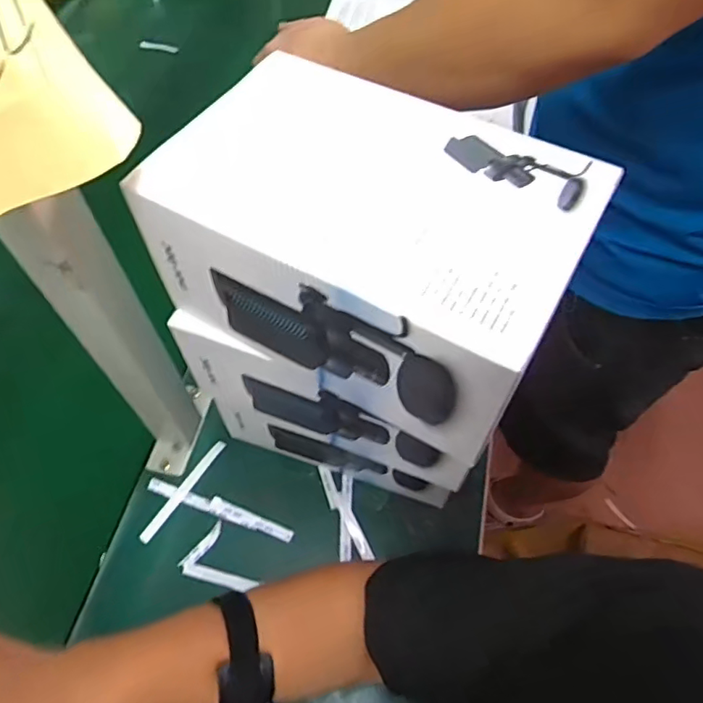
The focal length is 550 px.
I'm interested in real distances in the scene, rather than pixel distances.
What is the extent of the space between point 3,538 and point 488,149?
640mm

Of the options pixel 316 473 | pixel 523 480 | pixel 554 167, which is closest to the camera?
pixel 554 167

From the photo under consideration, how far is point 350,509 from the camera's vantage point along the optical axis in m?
0.548

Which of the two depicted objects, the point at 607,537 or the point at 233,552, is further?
the point at 607,537

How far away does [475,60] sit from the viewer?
395 mm

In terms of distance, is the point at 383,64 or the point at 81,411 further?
the point at 81,411

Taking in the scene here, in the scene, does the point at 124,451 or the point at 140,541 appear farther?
the point at 124,451

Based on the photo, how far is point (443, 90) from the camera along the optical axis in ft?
1.409

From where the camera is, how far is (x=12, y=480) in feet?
2.082

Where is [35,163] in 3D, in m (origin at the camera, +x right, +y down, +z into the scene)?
(-0.139, -0.083, 0.242)

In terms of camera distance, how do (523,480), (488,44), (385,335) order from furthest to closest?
(523,480), (488,44), (385,335)

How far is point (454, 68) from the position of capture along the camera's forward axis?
0.410 metres

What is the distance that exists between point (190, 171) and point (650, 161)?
39.2cm

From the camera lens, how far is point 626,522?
4.302ft

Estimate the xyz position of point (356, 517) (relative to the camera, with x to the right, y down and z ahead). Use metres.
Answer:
(0.005, 0.165, 0.546)

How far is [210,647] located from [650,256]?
1.594 feet

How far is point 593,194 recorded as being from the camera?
28.6 cm

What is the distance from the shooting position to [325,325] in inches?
11.56

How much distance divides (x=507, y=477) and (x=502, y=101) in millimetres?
955

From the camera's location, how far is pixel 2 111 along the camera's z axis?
0.222 metres

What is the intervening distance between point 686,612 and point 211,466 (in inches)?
17.18

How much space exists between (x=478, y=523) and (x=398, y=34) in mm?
442

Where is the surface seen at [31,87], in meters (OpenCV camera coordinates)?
(-0.129, -0.107, 0.223)
